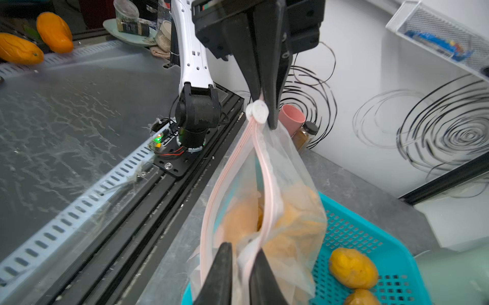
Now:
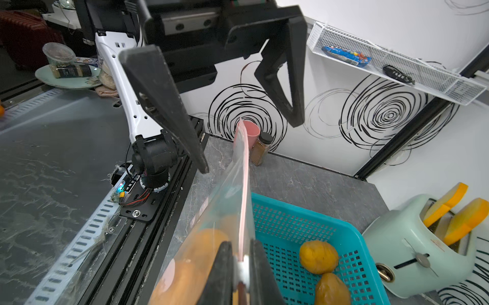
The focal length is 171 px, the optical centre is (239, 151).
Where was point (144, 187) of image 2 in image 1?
[179, 144]
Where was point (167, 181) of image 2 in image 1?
[202, 145]
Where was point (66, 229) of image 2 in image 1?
[104, 161]
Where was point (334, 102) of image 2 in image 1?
[399, 106]
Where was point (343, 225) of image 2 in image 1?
[393, 242]
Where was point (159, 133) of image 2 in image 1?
[207, 86]
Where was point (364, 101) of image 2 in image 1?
[439, 112]
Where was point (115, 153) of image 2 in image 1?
[158, 108]
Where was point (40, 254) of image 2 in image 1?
[79, 176]
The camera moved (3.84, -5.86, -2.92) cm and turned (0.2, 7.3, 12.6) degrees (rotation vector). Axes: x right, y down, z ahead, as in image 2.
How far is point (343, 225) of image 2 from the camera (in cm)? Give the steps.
Match in image 1: (393, 242)
Lens distortion: small, but non-square pixels can throw off triangulation
Depth ≈ 38.9 cm
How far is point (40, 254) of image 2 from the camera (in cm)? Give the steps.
Match in image 1: (79, 176)
Lens distortion: small, but non-square pixels can throw off triangulation
Depth ≈ 29.7 cm
